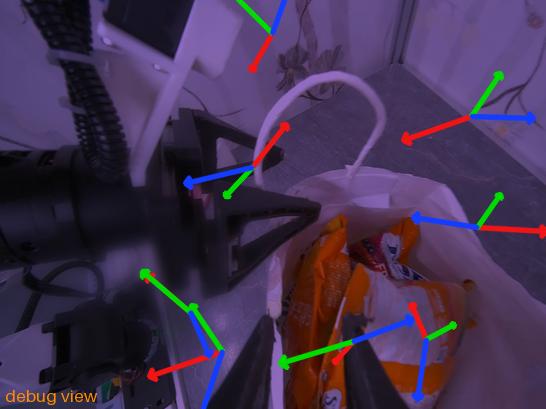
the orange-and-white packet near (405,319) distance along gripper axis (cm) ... 4.7
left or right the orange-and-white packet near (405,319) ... right
